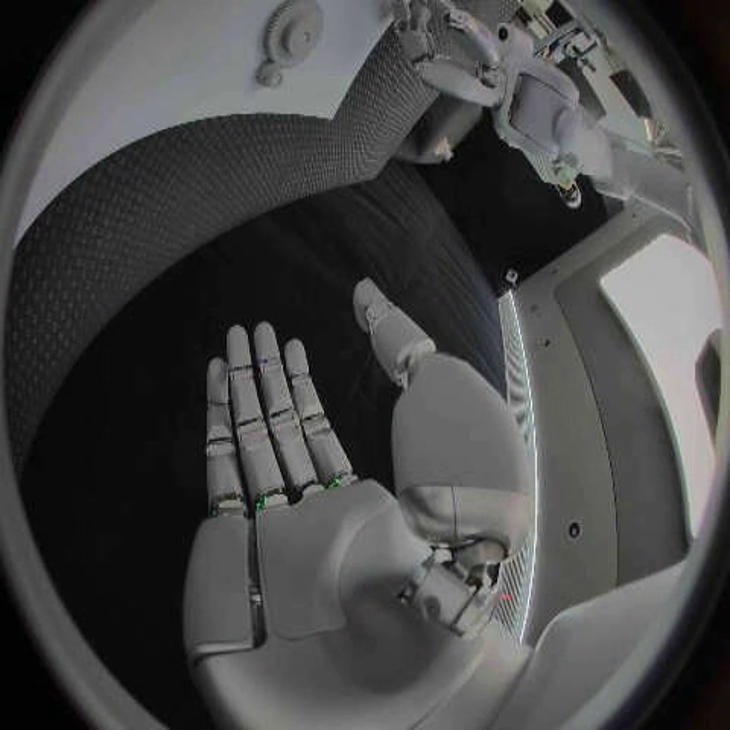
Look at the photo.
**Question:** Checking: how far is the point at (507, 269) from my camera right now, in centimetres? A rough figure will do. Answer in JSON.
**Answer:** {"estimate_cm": 249}

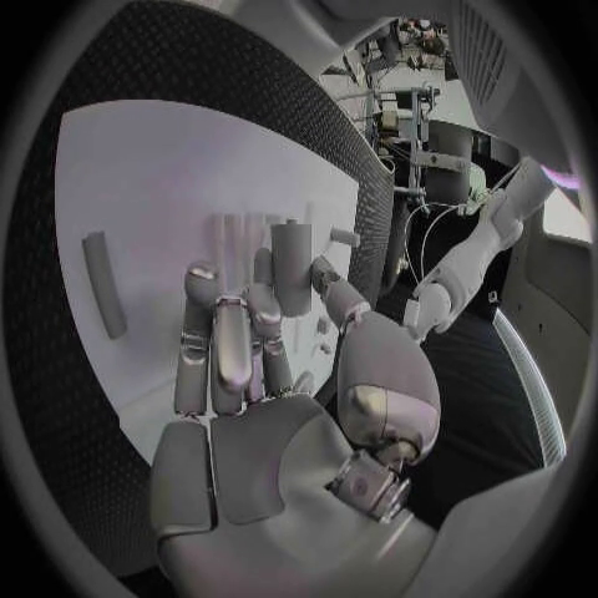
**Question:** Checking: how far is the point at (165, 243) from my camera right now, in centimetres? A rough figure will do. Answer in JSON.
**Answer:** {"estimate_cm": 9}

